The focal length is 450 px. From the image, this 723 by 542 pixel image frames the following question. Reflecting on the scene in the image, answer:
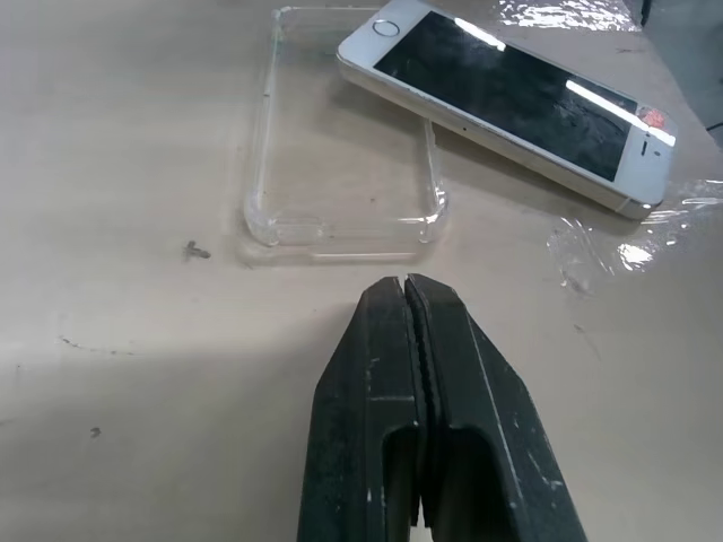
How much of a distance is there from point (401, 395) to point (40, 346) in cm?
10.0

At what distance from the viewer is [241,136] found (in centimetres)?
15.5

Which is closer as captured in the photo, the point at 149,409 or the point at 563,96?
the point at 149,409

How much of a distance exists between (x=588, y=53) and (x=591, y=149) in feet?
0.252

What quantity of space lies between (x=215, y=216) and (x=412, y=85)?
78mm

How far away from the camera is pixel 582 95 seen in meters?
0.162

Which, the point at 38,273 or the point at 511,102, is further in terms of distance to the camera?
the point at 511,102

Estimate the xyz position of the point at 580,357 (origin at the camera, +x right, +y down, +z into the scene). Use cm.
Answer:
(5.6, 2.2, 11.4)

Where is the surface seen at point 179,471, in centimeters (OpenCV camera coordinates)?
(-3.9, 4.3, 9.5)

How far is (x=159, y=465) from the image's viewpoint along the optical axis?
0.096m

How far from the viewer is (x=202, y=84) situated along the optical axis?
6.71 inches

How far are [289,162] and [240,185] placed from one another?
1.9cm

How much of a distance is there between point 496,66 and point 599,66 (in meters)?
0.061

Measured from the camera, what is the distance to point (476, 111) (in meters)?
0.148

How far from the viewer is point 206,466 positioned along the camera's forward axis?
9.6 cm

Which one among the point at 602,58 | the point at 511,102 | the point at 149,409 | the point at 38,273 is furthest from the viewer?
the point at 602,58

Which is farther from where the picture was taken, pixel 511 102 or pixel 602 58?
pixel 602 58

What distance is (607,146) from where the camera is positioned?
14.9 cm

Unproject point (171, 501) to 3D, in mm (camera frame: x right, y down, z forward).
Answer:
(-40, 48, 92)

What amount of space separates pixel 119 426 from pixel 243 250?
0.179 feet

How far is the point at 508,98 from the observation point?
0.154 meters

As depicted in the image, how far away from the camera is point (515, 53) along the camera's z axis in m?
0.169

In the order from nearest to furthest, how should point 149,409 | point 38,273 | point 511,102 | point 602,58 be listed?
1. point 149,409
2. point 38,273
3. point 511,102
4. point 602,58
